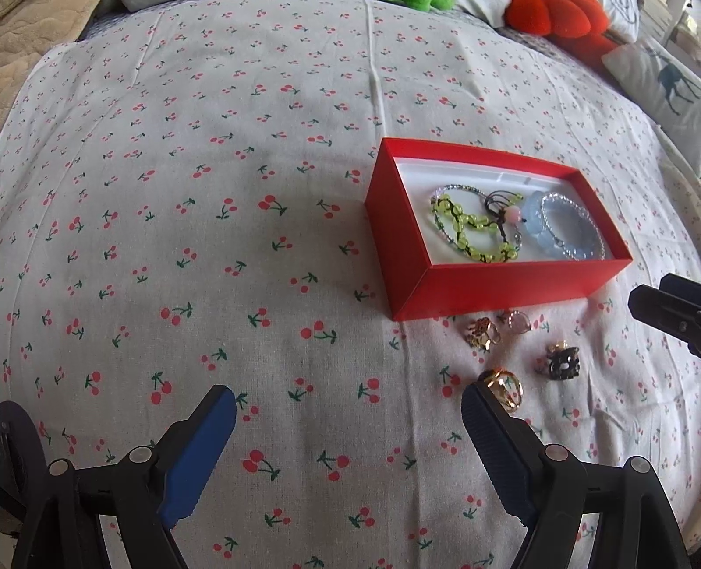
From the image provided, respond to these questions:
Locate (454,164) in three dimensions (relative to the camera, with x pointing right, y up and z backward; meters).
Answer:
(0.068, 0.086, -0.193)

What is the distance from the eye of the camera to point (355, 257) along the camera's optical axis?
0.194 meters

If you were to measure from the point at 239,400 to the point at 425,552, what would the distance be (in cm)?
12.4

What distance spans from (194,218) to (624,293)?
1.181 feet

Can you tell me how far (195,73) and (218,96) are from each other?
0.074 m

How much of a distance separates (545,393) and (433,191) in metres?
0.148

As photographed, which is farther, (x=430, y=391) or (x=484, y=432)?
(x=430, y=391)

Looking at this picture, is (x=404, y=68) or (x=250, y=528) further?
(x=404, y=68)

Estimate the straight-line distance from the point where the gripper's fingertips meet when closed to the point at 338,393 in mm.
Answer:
34

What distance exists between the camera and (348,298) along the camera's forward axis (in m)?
0.183

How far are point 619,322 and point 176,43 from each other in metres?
0.585

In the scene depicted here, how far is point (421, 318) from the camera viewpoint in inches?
7.32

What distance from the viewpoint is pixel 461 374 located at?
0.174 m

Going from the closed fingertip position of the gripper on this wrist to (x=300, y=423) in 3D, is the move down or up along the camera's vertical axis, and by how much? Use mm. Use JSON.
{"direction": "down", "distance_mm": 30}

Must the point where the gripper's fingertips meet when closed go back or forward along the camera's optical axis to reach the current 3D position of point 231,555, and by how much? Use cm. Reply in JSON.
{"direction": "back", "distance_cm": 2.0}

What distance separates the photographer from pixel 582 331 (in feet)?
0.663

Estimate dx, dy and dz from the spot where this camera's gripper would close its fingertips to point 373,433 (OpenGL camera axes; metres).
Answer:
(0.012, -0.035, -0.021)

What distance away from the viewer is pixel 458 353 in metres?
0.181

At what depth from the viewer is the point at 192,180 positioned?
20.0cm

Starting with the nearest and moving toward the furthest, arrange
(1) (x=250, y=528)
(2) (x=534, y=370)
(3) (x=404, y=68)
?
(1) (x=250, y=528) < (2) (x=534, y=370) < (3) (x=404, y=68)

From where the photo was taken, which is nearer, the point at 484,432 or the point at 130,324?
the point at 484,432

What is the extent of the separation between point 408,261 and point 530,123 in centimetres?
32.2

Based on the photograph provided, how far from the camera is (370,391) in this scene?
0.163 meters

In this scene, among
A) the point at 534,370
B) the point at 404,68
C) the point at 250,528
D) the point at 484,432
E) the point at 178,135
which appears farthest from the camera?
the point at 404,68

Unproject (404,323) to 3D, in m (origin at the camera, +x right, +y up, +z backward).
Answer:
(0.031, -0.017, -0.184)

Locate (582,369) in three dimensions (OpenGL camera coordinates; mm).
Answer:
(169, -55, -186)

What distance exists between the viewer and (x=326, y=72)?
282mm
